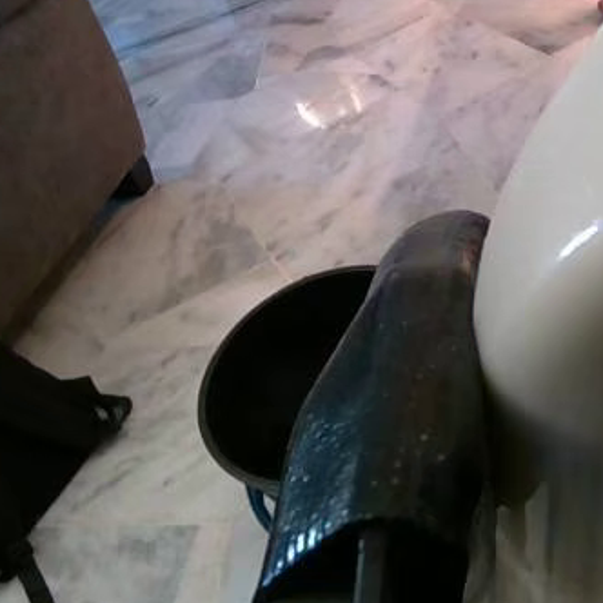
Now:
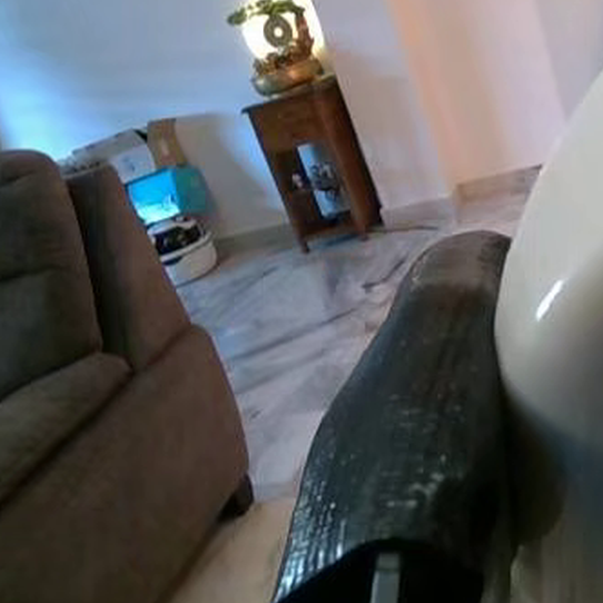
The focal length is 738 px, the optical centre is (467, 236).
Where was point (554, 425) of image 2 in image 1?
on the gripper
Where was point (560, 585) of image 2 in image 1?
on the gripper
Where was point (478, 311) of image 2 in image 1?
on the gripper
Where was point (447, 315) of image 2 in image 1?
on the gripper
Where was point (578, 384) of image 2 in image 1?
on the gripper
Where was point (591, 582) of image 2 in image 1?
on the gripper
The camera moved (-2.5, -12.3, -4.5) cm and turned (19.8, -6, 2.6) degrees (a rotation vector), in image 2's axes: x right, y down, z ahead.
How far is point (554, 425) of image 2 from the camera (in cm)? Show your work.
Same point in image 1: it moves with the camera, so can't triangulate
Depth by eye ≈ 6.2 cm
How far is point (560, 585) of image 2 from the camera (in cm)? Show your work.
Same point in image 1: it moves with the camera, so can't triangulate
Depth by eye ≈ 8.1 cm
